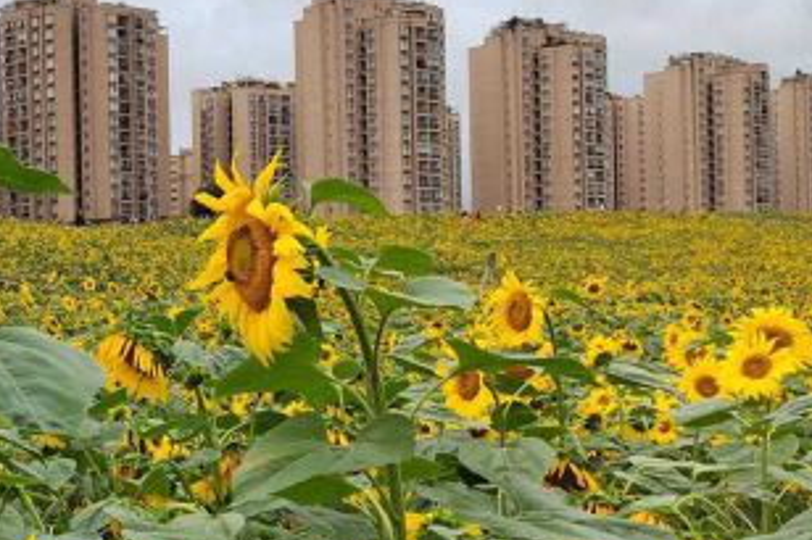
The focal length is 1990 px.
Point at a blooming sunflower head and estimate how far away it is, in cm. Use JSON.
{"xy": [254, 259], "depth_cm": 215.3}
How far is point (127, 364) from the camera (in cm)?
305.9
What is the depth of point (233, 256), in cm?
217.9
